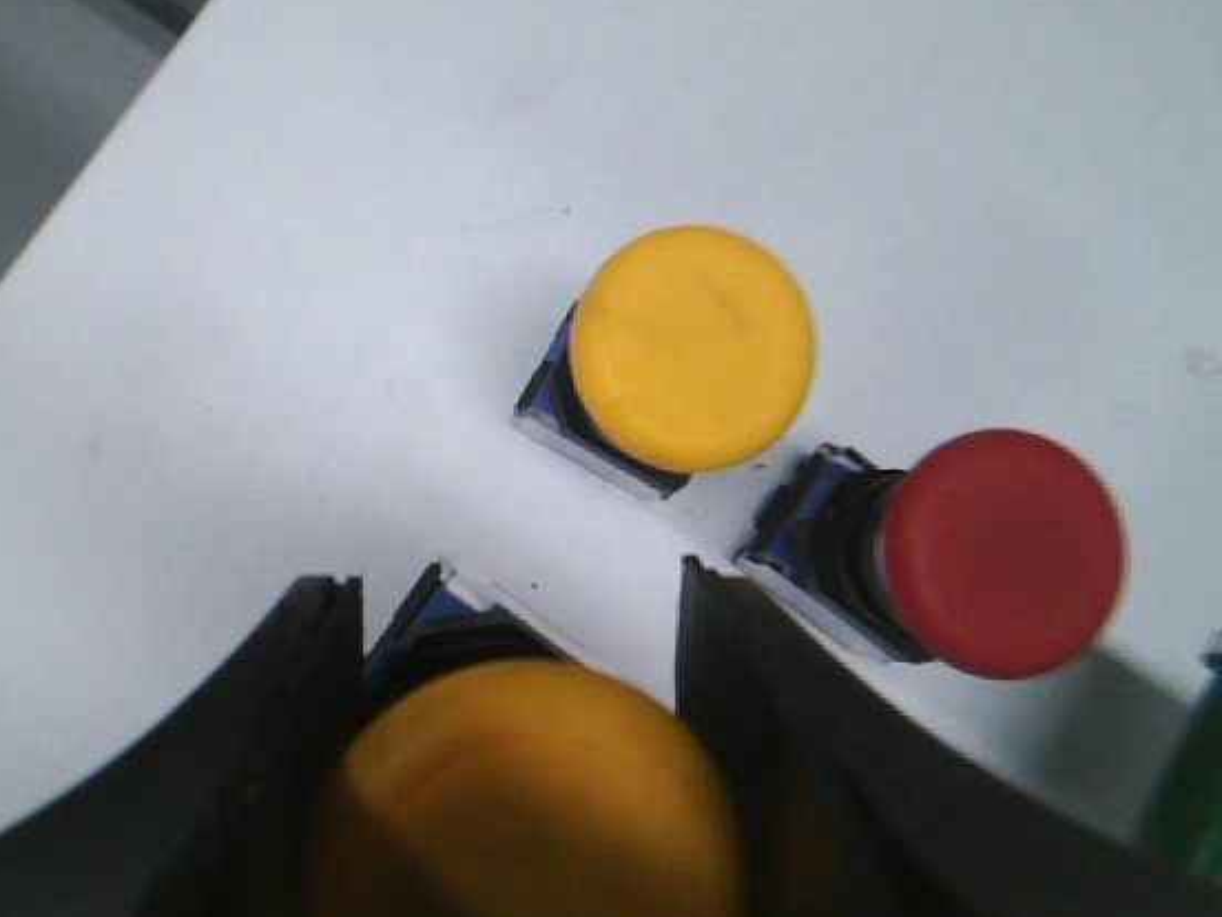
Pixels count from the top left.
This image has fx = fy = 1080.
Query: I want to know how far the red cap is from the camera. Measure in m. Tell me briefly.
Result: Estimated at 0.165 meters.
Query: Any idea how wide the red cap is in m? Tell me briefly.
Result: Around 0.037 meters, I'd say.
